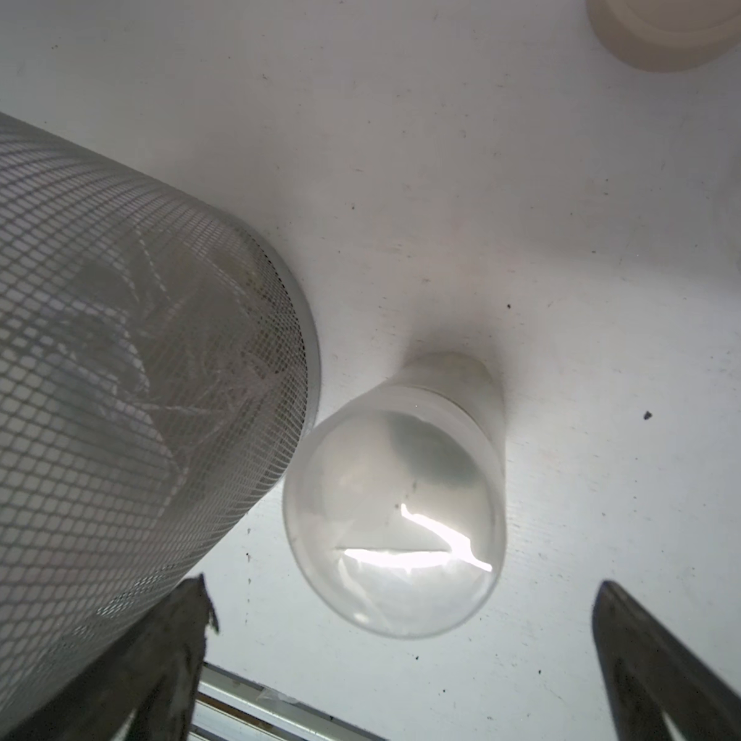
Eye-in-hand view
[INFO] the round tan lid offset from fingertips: 11 centimetres right / 13 centimetres up / 16 centimetres forward.
